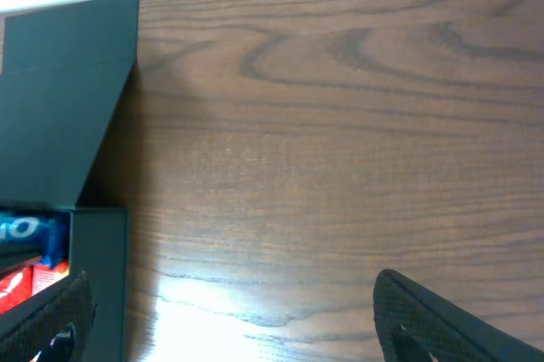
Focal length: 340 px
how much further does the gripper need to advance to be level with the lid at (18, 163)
23.1cm.

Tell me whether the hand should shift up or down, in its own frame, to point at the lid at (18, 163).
Down.

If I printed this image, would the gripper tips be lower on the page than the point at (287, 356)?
No.

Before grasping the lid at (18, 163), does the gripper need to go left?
Yes.

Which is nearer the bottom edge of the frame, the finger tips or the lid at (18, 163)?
The finger tips.

